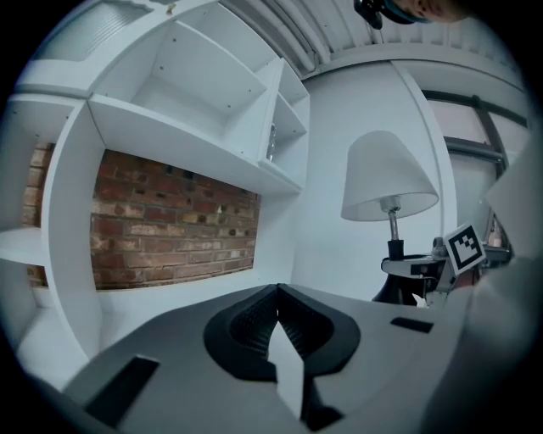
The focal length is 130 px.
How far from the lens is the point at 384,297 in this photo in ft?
0.62

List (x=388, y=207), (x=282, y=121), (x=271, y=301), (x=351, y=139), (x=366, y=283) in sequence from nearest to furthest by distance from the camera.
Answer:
(x=271, y=301) < (x=388, y=207) < (x=282, y=121) < (x=366, y=283) < (x=351, y=139)

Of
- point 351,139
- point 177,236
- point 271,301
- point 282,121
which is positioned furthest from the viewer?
point 351,139

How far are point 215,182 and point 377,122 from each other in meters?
1.08

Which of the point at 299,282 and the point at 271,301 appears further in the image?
the point at 299,282

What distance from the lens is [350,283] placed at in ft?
2.14

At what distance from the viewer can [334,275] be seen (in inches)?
28.15

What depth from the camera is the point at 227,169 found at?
370mm

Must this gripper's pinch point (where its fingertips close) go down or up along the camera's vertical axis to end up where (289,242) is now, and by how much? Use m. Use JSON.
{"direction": "down", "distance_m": 0.048}

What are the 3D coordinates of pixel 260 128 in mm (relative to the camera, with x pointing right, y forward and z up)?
(-41, 338, 276)

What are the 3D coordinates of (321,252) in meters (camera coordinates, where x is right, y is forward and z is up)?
(0.303, 0.779, -0.208)

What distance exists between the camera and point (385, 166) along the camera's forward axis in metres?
0.16

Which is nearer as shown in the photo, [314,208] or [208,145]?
[208,145]

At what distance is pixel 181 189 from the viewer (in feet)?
1.39

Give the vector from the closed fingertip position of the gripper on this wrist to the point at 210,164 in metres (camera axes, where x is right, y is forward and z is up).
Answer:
(-0.195, 0.229, 0.215)

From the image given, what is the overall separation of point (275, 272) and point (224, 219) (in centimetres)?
35.6

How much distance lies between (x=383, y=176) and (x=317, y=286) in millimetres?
794

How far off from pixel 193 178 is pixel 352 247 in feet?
2.88

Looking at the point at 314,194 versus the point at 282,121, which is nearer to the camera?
the point at 282,121

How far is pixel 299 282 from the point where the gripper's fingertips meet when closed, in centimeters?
84.6

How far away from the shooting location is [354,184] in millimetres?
215

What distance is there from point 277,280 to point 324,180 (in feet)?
2.23

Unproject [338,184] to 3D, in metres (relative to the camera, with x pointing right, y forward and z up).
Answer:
(0.410, 0.751, 0.225)

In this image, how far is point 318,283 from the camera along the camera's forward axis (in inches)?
30.18

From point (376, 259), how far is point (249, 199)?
2.598 feet

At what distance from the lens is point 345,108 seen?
72.4 cm

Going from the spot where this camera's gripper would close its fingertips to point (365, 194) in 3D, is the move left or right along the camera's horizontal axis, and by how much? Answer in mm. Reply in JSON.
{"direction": "right", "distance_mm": 145}
